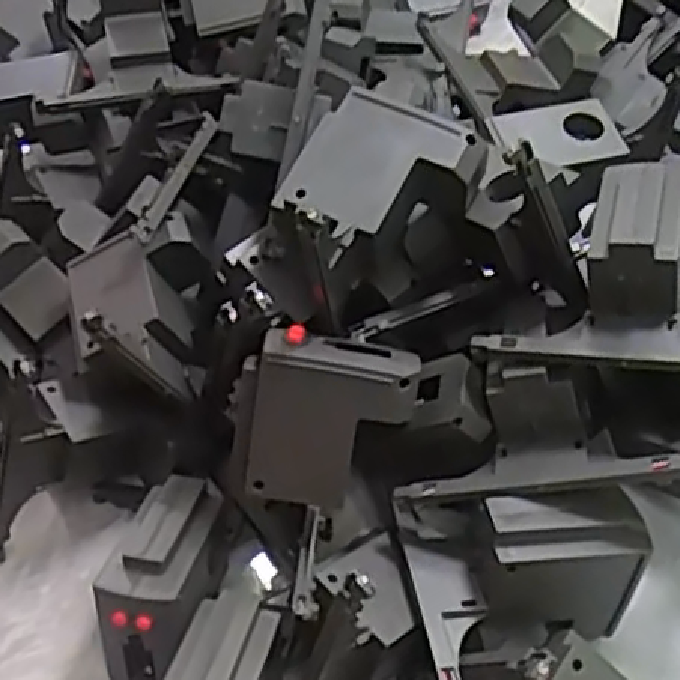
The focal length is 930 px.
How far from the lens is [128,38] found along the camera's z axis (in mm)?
670

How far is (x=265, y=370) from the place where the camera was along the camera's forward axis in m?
0.43

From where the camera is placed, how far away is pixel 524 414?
1.443 ft

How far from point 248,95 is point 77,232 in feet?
0.55

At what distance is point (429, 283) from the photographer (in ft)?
1.65

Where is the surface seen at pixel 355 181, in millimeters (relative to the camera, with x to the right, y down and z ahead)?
(7, -75, 439)

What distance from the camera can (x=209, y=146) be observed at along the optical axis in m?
0.59

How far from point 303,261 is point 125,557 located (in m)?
0.17

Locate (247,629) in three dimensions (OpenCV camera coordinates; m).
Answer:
(-0.042, 0.131, 0.426)

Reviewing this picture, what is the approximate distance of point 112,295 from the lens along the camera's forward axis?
20.07 inches

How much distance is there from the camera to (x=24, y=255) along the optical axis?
576mm

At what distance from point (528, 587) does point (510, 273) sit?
0.501 feet

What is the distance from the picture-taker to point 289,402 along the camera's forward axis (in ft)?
1.43

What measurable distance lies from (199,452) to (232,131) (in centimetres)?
17.9

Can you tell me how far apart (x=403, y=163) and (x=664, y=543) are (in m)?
0.25

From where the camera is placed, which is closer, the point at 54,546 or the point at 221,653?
the point at 221,653

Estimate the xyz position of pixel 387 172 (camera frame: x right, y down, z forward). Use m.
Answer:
(0.022, -0.078, 0.430)

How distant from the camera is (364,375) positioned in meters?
0.43

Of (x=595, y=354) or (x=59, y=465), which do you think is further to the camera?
(x=59, y=465)

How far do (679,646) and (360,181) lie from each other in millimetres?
283

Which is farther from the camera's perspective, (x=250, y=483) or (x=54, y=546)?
(x=54, y=546)
